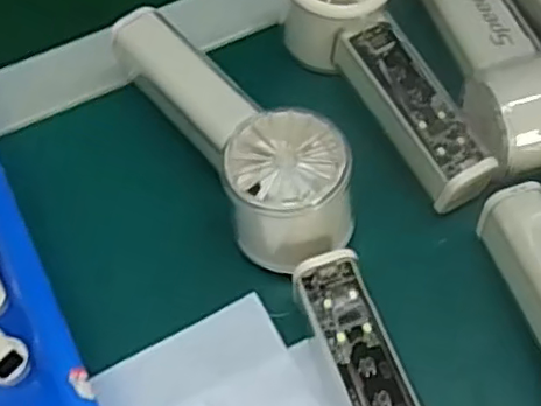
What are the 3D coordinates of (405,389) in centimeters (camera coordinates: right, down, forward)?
(5.4, 7.4, 28.9)

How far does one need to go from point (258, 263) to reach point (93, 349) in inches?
3.27

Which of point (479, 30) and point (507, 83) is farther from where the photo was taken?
point (479, 30)

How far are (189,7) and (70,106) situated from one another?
8.9 centimetres

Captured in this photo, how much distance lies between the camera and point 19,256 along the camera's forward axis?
0.334 metres

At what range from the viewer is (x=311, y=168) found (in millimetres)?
318

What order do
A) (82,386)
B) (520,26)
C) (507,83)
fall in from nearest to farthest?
(82,386), (507,83), (520,26)

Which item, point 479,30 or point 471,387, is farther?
point 479,30

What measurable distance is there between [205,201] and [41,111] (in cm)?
10.1

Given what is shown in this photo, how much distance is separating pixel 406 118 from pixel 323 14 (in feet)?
0.219

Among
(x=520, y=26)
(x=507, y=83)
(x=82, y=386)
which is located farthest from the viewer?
(x=520, y=26)

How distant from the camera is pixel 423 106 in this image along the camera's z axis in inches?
13.93

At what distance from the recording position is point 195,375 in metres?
0.332

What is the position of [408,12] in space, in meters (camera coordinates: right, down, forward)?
(0.079, -0.109, 0.416)

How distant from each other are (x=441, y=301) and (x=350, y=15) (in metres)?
0.147

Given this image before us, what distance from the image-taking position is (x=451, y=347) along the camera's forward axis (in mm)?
337

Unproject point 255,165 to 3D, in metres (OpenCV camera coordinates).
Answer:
(-0.006, -0.017, 0.325)

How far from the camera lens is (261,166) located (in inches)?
12.77

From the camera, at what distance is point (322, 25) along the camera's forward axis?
1.229 feet

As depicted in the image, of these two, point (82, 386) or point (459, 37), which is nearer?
point (82, 386)

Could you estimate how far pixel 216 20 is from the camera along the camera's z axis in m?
0.424

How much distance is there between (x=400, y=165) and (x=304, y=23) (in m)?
0.089

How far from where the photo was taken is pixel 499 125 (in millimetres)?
334
